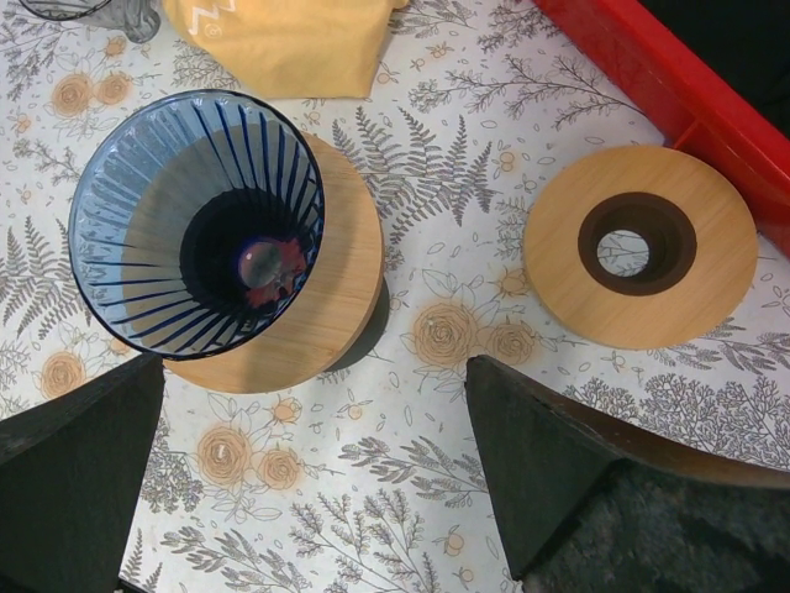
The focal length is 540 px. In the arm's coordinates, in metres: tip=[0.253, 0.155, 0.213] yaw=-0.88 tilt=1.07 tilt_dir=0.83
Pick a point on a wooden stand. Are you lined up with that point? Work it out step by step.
Wooden stand: at (309, 336)
Going straight down, the gripper lands at: (398, 385)
Offset right in the picture ≈ -0.019 m
Offset up in the picture ≈ 0.017 m
Picture right, in the arm's axes = (cos(yaw), sin(yaw)) = (cos(-0.88), sin(-0.88)) = (0.637, -0.771)
Picture up, in the arm's axes = (-sin(yaw), cos(yaw)) = (0.771, 0.637)
Move = offset right × picture right + offset up × picture up = -0.019 × (0.637, -0.771) + 0.017 × (0.771, 0.637) = (0.001, 0.025) m
Target = tip + move = (0.253, 0.155) + (0.001, 0.025) = (0.254, 0.180) m
Length of the move = √(0.001² + 0.025²) = 0.025 m
Lined up (within 0.02 m)? 0.025 ≥ 0.02, so no
